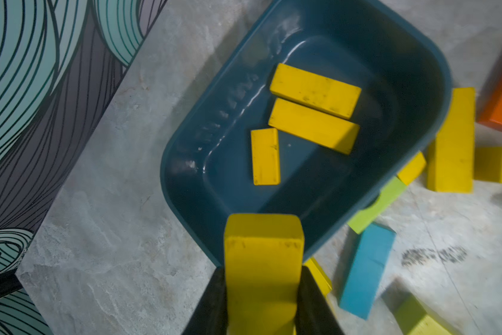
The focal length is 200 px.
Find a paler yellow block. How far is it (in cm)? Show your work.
Location: (323, 93)
Edge pixels: (273, 78), (356, 104)
Span in the image = √((356 − 273)² + (104 − 78)²) = 87 px
Actual span ≈ 8.9 cm
Depth = focal length × actual span ÷ span in the image = 200 × 8.9 ÷ 87 = 20.5 cm
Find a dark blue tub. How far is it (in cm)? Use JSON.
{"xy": [327, 30], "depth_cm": 20.8}
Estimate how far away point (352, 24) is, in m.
0.180
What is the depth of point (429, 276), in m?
0.201
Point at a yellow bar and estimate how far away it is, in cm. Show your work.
Location: (263, 137)
Edge pixels: (252, 157), (278, 156)
Span in the image = √((278 − 252)² + (157 − 156)²) = 26 px
Actual span ≈ 3.0 cm
Depth = focal length × actual span ÷ span in the image = 200 × 3.0 ÷ 26 = 23.1 cm
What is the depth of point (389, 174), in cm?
15.1
